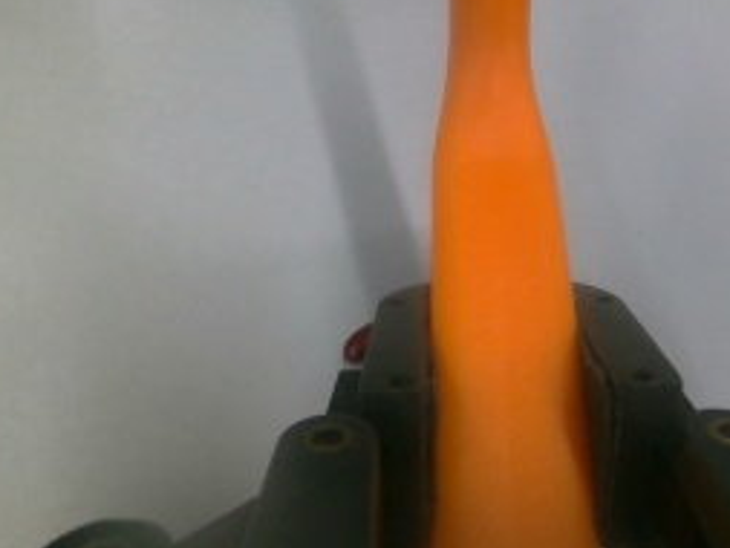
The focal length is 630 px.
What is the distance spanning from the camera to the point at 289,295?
0.17 meters

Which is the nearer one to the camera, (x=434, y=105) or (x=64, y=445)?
(x=64, y=445)

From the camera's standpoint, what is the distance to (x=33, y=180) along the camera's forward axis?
0.19 meters

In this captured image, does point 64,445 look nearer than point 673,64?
Yes

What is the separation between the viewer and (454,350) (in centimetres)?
8.6

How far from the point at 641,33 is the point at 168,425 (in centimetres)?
19.6

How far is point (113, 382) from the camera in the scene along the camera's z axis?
0.526 feet

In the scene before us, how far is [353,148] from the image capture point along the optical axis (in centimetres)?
19.1

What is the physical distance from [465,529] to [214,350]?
103 mm

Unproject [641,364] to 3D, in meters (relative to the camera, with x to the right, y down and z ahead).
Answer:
(0.035, 0.011, 0.075)

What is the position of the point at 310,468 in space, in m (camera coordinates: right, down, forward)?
(-0.006, 0.020, 0.066)

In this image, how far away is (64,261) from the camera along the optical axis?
176 millimetres

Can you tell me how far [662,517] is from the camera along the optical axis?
70 mm

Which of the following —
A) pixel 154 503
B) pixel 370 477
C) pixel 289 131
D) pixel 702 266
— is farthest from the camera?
pixel 289 131

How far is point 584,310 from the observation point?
0.303 ft

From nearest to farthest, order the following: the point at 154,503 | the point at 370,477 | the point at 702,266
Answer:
the point at 370,477 < the point at 154,503 < the point at 702,266

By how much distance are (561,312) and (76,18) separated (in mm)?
197

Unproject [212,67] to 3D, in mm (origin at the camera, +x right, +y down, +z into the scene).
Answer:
(-47, -65, 206)

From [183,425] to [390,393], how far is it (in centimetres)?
9.5

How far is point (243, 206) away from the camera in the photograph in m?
0.18

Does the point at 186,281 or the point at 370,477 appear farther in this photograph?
the point at 186,281

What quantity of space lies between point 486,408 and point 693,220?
132mm

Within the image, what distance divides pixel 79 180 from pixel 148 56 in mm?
49
